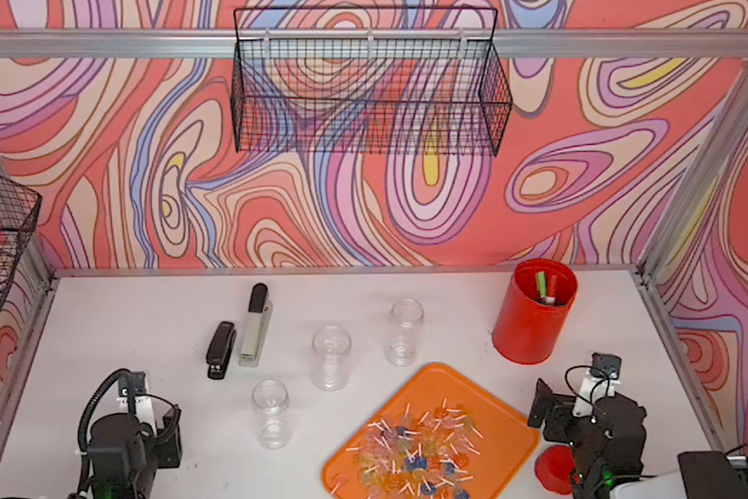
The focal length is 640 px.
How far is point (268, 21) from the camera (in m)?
0.908
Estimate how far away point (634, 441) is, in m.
0.738
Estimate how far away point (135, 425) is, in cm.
74.9
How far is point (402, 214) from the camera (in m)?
1.175
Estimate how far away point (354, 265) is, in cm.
125.6
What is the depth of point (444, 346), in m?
1.105
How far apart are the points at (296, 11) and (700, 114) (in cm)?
66.3
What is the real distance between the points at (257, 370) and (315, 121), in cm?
42.1
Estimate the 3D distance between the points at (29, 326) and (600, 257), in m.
1.114
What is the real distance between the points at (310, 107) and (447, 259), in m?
0.409
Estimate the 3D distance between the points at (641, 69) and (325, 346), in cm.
64.6
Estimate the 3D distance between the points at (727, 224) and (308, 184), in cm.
69.9
